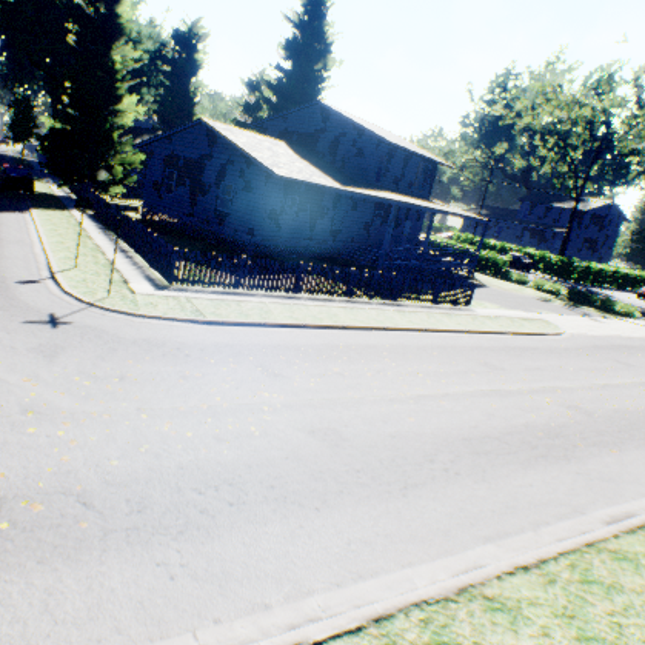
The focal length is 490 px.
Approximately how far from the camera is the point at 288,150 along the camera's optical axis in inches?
1195

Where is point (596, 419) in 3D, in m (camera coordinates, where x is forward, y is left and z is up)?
(13.39, -6.66, -2.27)

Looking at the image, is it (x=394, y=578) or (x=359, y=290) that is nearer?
(x=394, y=578)

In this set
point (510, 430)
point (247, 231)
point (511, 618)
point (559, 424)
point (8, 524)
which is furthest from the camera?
point (247, 231)

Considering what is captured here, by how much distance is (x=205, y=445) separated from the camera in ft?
25.1

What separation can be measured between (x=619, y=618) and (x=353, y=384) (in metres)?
6.12

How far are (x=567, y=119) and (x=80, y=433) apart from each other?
58.3 meters

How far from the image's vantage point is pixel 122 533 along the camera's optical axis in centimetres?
558

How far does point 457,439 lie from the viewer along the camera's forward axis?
10191mm

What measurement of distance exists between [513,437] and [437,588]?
18.3 ft

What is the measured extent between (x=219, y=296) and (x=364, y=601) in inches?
452

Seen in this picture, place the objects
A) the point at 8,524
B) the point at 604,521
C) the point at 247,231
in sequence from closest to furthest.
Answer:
1. the point at 8,524
2. the point at 604,521
3. the point at 247,231

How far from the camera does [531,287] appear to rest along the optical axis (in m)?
40.0

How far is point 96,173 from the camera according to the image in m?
30.4

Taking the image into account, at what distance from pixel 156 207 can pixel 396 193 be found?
50.5 feet

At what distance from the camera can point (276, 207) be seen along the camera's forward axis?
25.9 m

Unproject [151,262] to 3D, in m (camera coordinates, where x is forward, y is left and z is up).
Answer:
(17.68, 6.42, 2.28)

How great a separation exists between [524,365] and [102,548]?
14.5 metres

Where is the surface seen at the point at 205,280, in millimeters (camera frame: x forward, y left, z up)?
(16554, 4070, 1481)

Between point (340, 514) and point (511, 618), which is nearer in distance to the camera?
point (511, 618)

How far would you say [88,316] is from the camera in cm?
1149

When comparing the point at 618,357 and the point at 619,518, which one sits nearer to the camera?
the point at 619,518

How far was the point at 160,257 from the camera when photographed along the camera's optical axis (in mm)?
16825
